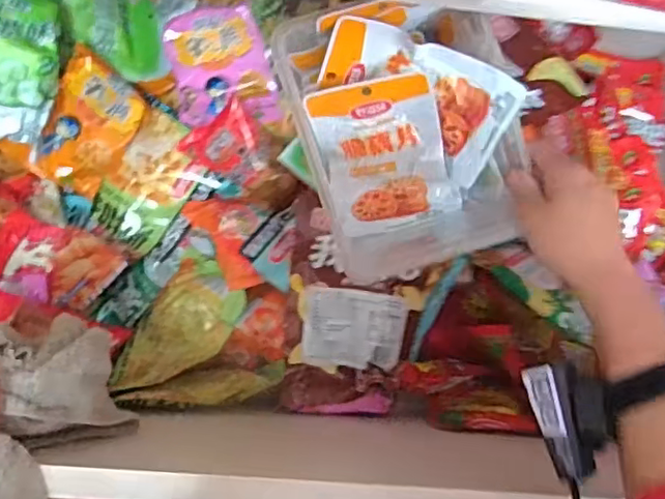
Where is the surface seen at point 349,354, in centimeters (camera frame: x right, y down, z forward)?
(2.0, 12.0, 72.4)

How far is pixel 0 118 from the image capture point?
2.153 feet

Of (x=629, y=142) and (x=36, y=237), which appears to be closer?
(x=36, y=237)

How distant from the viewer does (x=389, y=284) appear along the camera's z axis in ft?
2.427

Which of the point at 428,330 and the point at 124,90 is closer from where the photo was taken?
the point at 124,90

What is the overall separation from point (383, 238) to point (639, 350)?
239 mm

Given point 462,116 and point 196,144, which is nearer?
point 462,116

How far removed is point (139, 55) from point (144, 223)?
0.684 feet

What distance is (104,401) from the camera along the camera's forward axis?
48.5cm

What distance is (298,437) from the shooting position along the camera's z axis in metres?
0.690

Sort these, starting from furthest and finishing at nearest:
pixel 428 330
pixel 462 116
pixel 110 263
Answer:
pixel 428 330 > pixel 110 263 > pixel 462 116

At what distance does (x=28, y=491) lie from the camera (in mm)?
379

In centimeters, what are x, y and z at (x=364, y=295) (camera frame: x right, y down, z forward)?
(3.7, 5.3, 72.9)

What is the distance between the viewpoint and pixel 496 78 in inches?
18.24

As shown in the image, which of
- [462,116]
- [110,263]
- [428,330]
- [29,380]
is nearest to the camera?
[29,380]

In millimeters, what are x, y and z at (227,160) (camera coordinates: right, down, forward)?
(-128, -109, 770)

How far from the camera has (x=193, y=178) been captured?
0.794 meters

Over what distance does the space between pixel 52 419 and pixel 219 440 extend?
0.261 m

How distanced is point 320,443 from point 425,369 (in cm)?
17.4

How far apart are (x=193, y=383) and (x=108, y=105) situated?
0.346m

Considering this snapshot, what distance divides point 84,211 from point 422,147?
0.488 m

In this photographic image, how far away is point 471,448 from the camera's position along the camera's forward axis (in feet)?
2.160

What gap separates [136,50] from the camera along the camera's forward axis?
77.8 centimetres
